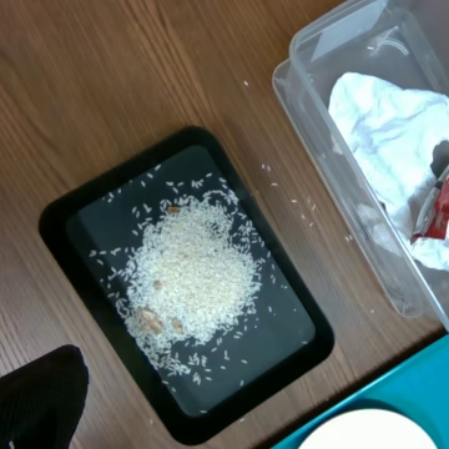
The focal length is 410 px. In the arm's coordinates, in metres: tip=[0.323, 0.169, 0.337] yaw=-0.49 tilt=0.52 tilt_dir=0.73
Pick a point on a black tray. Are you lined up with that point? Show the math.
Black tray: pixel (87, 222)
Going straight down, the gripper lands at: (219, 268)
Error right in the image ≈ -0.133 m
Error up in the image ≈ 0.046 m
Image right, in the arm's axes = (cos(yaw), sin(yaw)) = (cos(-0.49), sin(-0.49)) = (0.882, -0.471)
Image up, in the arm's axes = (-sin(yaw), cos(yaw)) = (0.471, 0.882)
Move = error right * image right + error up * image up = -0.133 * (0.882, -0.471) + 0.046 * (0.471, 0.882) = (-0.096, 0.103) m
New position = tip + move = (0.323, 0.169) + (-0.096, 0.103) = (0.227, 0.272) m
Length of the move = sqrt((-0.096)^2 + 0.103^2) = 0.141 m
Lined up (within 0.02 m)? 0.141 >= 0.02, so no
